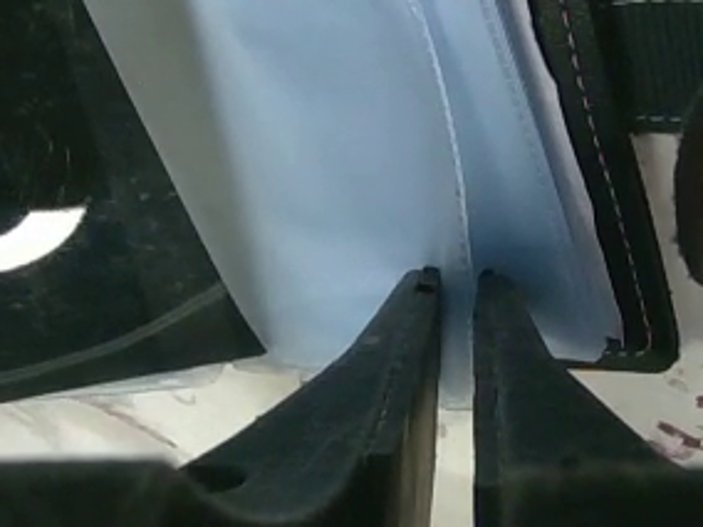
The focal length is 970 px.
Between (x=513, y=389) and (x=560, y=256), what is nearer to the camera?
(x=513, y=389)

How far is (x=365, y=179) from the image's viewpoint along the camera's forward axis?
0.473 ft

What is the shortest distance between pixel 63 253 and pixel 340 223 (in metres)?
0.050

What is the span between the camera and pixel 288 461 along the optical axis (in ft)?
0.274

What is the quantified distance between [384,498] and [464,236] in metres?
0.058

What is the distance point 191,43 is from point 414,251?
0.146ft

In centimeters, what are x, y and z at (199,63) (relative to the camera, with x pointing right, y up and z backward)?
(-2.2, 2.9, -14.4)

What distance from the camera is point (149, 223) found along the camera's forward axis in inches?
6.44

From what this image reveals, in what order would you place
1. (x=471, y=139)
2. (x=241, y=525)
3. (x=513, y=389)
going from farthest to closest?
(x=471, y=139), (x=513, y=389), (x=241, y=525)

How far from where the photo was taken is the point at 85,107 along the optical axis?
6.00 inches

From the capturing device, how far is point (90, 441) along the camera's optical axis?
238 millimetres

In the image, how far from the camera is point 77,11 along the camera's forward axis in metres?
0.144

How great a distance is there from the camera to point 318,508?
0.224ft

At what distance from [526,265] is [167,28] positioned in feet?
0.204

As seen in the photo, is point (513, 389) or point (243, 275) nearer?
point (513, 389)

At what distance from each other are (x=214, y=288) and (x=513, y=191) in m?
0.060

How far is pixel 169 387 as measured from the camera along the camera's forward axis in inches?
8.29

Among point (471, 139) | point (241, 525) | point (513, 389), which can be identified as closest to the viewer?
point (241, 525)

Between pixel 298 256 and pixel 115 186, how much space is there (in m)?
0.031

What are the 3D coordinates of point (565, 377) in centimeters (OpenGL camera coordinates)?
(2.2, -1.2, -10.1)

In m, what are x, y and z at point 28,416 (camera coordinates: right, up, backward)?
(-0.074, -0.035, -0.243)

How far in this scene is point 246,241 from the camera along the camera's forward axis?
16.2cm

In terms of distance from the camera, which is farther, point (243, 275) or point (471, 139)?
point (243, 275)
